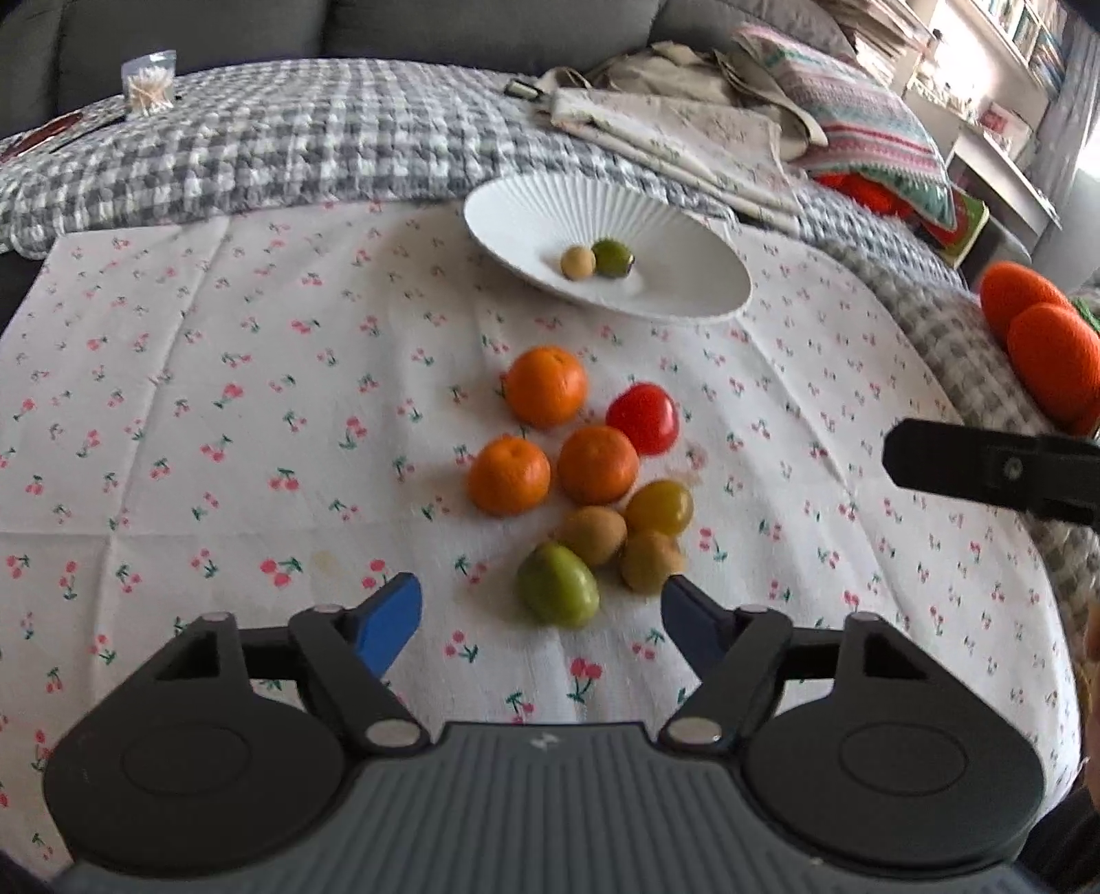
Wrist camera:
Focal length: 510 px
### Given the green fruit near 555,584, is the cherry-print cloth near 246,414 left or right of it in the image?
left

### The red tomato near 643,411 is fixed in place; which horizontal direction should the cherry-print cloth near 246,414 be shifted to reach it?
right

### In this photo, which way must the red tomato near 643,411 travel vertically to reach the green fruit near 555,584: up or down?
down

### To reach the cherry-print cloth near 246,414, which vertical direction in the picture must the green fruit near 555,584 travel?
up

### Is a gripper opening of 2 in wide enough to fit around the green fruit near 555,584? Return a boolean.
true

